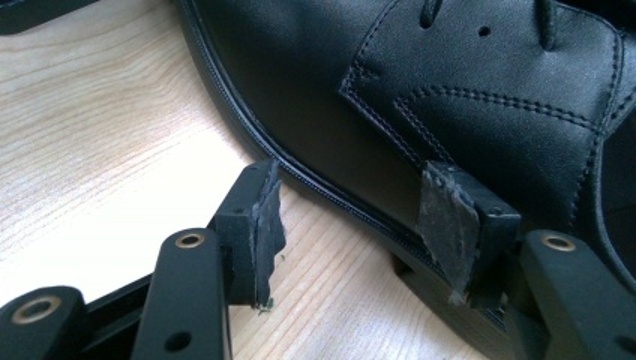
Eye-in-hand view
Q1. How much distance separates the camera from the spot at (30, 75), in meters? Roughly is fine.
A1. 0.13

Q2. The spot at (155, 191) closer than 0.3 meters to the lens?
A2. Yep

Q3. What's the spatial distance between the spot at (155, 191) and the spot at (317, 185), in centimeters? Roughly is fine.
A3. 7

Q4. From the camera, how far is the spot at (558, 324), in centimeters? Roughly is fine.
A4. 5

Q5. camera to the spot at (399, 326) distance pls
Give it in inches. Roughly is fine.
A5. 6

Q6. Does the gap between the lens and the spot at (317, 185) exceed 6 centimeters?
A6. Yep

